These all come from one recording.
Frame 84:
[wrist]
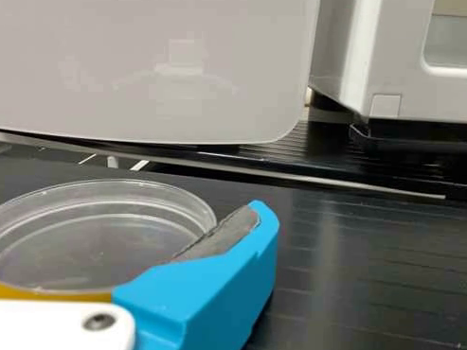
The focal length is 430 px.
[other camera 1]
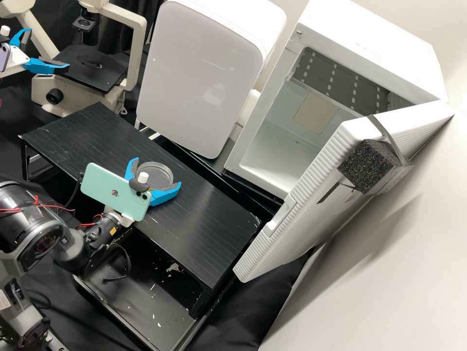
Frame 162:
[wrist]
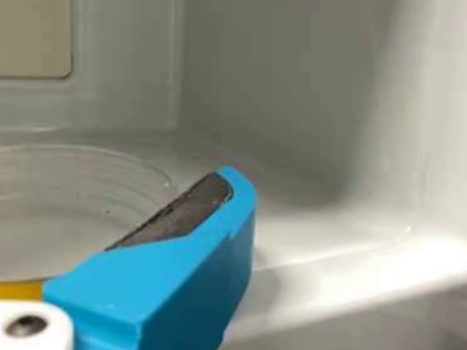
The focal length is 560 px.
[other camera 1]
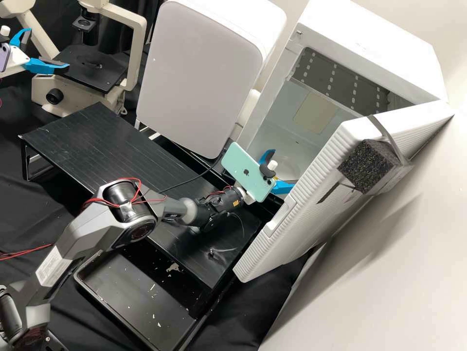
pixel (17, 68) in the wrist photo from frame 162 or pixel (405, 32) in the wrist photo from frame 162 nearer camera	Pixel (405, 32) in the wrist photo from frame 162
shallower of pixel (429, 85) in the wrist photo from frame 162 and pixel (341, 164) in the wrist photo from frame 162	Pixel (429, 85) in the wrist photo from frame 162
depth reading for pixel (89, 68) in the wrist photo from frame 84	32.9 cm
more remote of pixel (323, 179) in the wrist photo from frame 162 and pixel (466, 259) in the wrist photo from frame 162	Pixel (323, 179) in the wrist photo from frame 162
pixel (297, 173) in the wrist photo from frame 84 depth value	34.0 cm
